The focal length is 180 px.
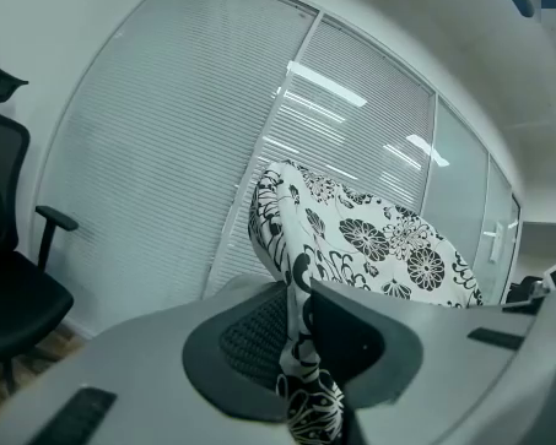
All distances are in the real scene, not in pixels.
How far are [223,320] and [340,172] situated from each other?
380mm

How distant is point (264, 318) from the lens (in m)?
0.084

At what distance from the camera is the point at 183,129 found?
30.1 centimetres

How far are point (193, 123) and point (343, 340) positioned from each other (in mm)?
380

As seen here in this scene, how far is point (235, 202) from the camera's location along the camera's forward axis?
34.2 centimetres

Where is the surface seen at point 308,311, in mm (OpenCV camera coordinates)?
(16, 50, 100)

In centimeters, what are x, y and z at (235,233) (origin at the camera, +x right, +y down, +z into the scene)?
(-8.2, 2.2, 35.3)

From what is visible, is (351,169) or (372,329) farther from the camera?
(351,169)

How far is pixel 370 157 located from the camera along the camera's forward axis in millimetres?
385

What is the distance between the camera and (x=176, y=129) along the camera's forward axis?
29.8 cm

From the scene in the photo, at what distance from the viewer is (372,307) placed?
0.073m

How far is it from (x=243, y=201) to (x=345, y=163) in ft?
0.772

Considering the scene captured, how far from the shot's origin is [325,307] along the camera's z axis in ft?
0.283

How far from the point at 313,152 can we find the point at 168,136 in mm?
288

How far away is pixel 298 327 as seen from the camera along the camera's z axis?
3.94 inches

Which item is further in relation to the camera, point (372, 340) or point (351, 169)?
point (351, 169)
